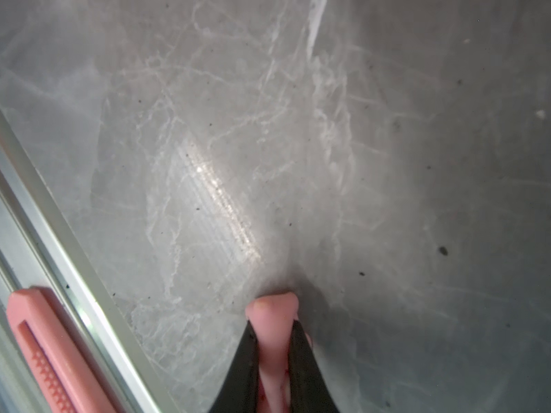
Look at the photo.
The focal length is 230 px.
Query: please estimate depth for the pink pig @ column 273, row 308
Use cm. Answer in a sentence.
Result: The camera is 9 cm from the pink pig @ column 273, row 308.
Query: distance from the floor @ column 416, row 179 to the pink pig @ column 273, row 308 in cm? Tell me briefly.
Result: 7 cm
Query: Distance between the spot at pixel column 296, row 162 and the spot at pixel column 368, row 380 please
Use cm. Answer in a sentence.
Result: It's about 10 cm.
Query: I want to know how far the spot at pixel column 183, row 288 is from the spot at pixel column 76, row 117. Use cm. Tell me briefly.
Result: ~10 cm
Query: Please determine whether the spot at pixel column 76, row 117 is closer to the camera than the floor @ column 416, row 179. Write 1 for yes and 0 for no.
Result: 0
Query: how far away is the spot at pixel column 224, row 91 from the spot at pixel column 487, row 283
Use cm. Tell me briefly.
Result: About 13 cm.
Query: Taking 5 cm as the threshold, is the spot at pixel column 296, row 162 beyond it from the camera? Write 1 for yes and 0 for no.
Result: 1
